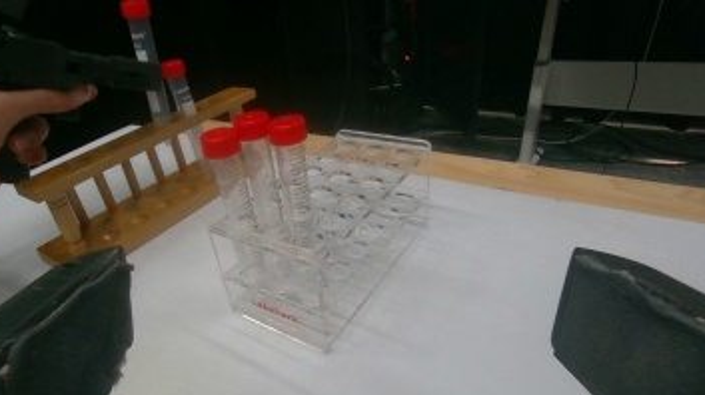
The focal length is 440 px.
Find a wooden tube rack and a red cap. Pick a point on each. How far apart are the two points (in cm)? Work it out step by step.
Wooden tube rack: pixel (136, 216), depth ≈ 40.4 cm
Red cap: pixel (286, 126), depth ≈ 23.0 cm
Gap across the image ≈ 14.9 cm
Depth gap = 40.4 - 23.0 = 17.4 cm
Distance = √(gap across the image² + depth gap²) = √(14.9² + 17.4²) = 22.9 cm
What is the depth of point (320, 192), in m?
0.289
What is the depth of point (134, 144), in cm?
36.1
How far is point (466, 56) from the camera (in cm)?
155.7
